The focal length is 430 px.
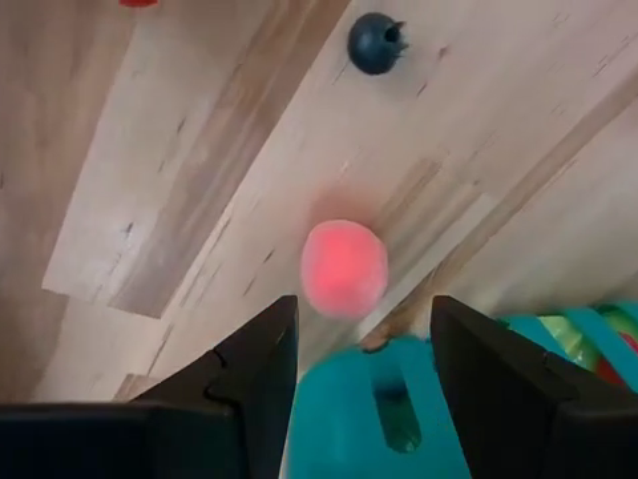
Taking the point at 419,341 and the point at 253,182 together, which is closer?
the point at 253,182

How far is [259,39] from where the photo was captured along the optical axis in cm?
11.5

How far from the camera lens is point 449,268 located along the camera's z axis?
0.181 meters

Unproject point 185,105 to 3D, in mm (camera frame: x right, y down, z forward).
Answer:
(-38, -38, 124)

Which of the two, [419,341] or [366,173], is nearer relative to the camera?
[366,173]

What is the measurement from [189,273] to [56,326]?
0.200 ft

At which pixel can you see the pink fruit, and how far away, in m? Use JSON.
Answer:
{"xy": [343, 268], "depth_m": 0.140}

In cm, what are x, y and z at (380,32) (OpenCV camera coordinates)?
(1.6, -5.2, 10.8)

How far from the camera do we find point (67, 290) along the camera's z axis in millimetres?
164

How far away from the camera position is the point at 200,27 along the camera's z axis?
11.1 cm

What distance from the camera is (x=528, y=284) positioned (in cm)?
19.4

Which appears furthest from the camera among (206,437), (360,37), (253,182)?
(253,182)

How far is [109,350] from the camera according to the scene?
0.189 meters

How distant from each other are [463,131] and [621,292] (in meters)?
0.139

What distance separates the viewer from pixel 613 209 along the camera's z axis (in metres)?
0.171

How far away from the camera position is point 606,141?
0.487ft

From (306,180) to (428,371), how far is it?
0.323 ft

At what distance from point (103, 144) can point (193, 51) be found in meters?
0.040
